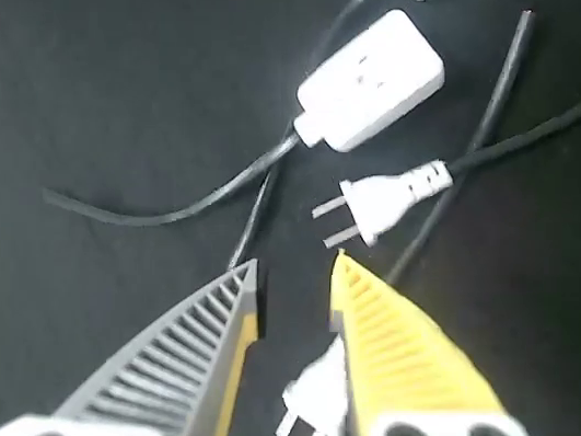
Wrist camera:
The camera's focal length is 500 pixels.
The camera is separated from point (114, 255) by 23 cm.
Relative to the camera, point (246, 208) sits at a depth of 21 cm.
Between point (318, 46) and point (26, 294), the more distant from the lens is point (26, 294).
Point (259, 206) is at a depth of 20 cm.
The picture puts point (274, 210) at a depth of 20 cm.
